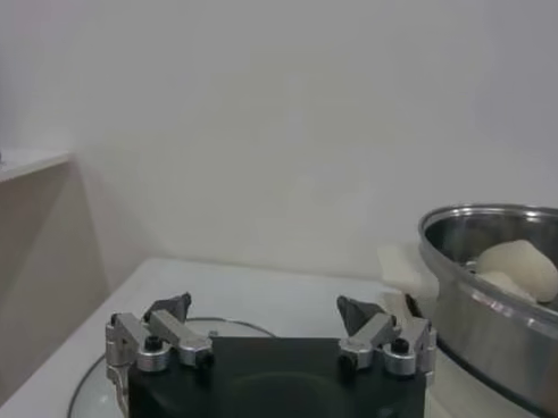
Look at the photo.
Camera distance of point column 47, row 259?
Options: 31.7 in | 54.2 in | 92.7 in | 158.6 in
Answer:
31.7 in
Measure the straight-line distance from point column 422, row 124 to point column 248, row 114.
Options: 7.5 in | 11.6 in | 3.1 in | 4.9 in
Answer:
11.6 in
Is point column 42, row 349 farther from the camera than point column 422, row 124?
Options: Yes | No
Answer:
Yes
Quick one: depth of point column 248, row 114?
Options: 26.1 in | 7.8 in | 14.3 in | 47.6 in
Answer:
26.1 in
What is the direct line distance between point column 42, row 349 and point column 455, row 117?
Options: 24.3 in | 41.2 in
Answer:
41.2 in
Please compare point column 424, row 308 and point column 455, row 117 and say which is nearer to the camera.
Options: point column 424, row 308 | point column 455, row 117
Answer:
point column 424, row 308
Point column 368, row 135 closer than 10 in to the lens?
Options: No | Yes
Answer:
No
